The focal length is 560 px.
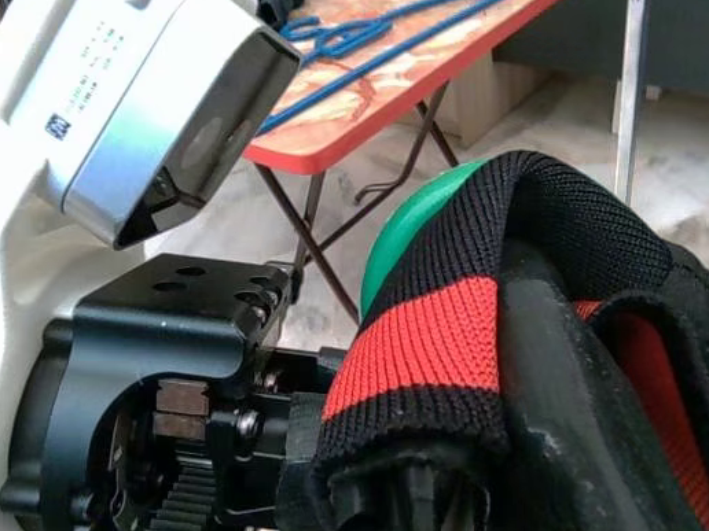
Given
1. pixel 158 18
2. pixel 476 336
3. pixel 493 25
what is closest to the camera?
pixel 476 336

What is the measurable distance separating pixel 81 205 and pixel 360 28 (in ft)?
2.062

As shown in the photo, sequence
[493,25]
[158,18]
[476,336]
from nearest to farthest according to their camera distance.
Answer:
[476,336] → [158,18] → [493,25]

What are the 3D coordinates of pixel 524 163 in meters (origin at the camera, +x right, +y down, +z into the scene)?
(0.026, -0.015, 0.083)

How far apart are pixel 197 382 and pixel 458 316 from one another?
5.5 centimetres

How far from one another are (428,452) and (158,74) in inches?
2.57

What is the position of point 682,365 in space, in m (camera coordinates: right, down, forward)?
(0.044, 0.013, 0.072)

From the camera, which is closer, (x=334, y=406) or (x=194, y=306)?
(x=334, y=406)

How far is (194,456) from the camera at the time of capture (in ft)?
0.329

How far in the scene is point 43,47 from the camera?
0.087 meters

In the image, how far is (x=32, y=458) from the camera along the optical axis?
9.6cm

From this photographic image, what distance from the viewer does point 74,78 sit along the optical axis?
0.282 feet

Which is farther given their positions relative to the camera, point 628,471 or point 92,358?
point 92,358

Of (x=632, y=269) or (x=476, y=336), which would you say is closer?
(x=476, y=336)

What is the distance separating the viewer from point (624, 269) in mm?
86

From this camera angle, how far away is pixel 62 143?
8.7 centimetres

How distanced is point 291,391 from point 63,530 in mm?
48

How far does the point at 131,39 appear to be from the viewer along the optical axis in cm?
8.4

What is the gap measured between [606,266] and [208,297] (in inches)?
2.79

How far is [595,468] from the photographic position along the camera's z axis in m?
0.062

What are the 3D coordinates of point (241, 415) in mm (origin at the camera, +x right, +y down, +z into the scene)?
(-20, 27, 101)

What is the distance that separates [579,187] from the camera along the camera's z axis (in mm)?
84
